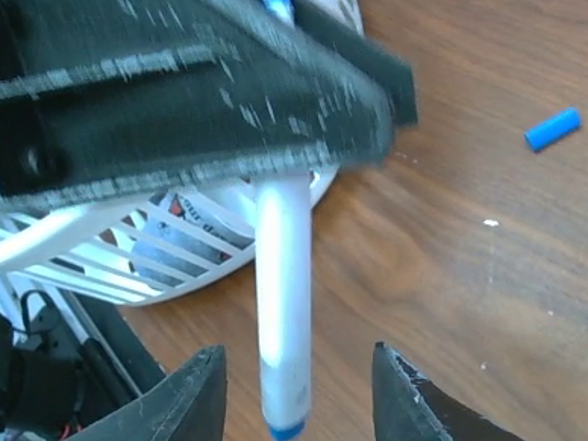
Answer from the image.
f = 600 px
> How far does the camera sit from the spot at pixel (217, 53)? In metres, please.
The distance from the camera to the spot at pixel (217, 53) is 0.112 metres.
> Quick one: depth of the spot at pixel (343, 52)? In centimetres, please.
Looking through the camera, the spot at pixel (343, 52) is about 12.6 centimetres away.
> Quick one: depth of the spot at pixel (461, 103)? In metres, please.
The spot at pixel (461, 103) sits 0.410 metres from the camera.
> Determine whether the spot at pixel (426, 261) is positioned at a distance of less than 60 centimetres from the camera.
yes
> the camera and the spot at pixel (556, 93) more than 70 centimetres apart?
no
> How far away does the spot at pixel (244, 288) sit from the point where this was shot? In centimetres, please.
The distance from the camera to the spot at pixel (244, 288) is 44.6 centimetres.
